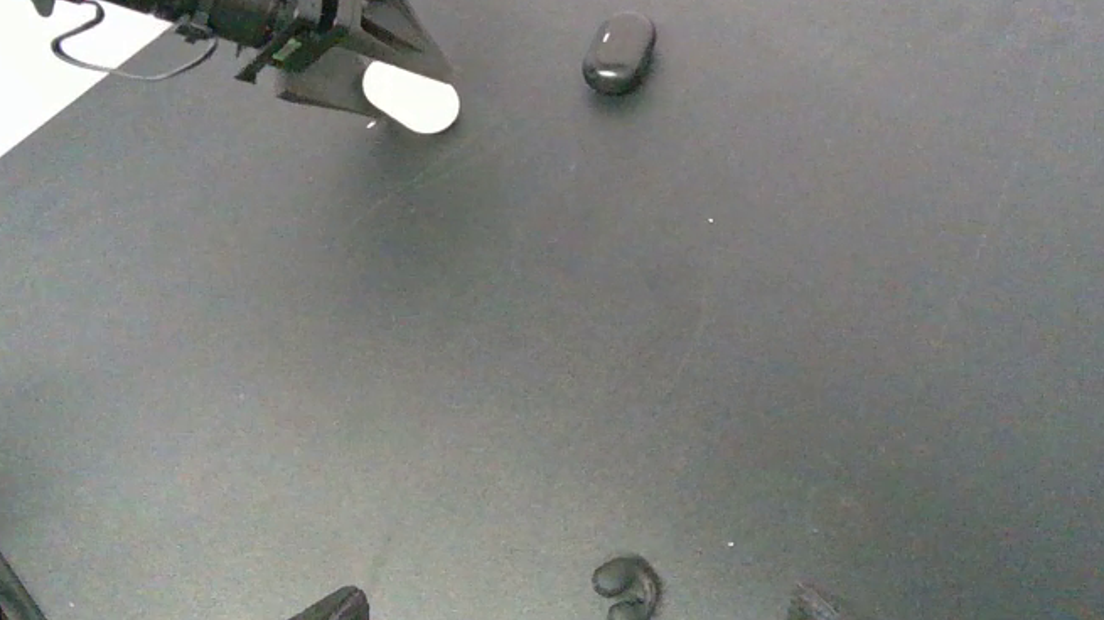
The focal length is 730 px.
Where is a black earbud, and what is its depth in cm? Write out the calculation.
Location: (624, 578)
Edges: (595, 588), (659, 588)
Size in pixels = 659 - 595 = 64 px
Physical size ~ 2.5 cm
Distance from the camera = focal length * physical size / size in pixels = 730 * 2.5 / 64 = 28.5 cm
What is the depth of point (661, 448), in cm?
32.4
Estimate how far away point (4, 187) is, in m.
0.544
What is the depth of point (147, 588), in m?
0.333
